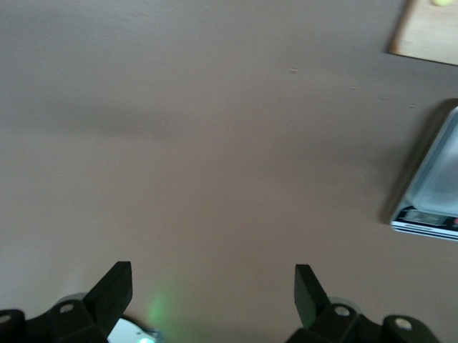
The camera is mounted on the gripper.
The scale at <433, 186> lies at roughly 36.3cm from the camera.
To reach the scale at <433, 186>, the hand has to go right.
